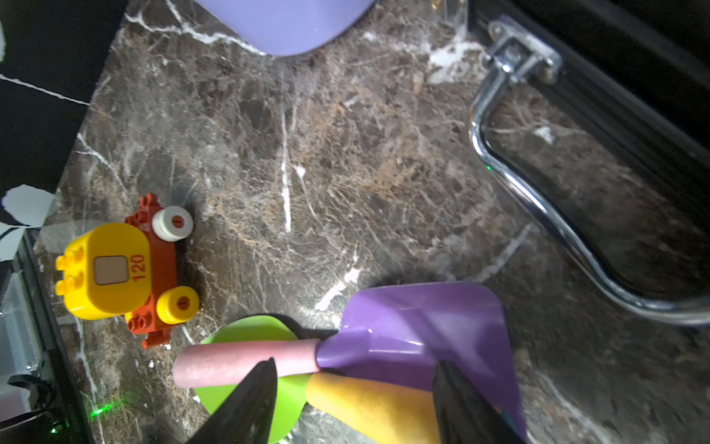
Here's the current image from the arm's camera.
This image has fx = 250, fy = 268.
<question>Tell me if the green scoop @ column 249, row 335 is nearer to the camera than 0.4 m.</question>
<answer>yes</answer>
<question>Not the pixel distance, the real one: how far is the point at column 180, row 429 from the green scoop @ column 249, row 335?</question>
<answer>12.2 cm</answer>
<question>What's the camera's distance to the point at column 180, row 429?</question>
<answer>21.4 cm</answer>
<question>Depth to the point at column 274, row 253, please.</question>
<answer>18.4 cm</answer>
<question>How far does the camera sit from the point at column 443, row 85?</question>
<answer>14.1 cm</answer>
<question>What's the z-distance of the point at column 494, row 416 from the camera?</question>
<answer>6.5 cm</answer>
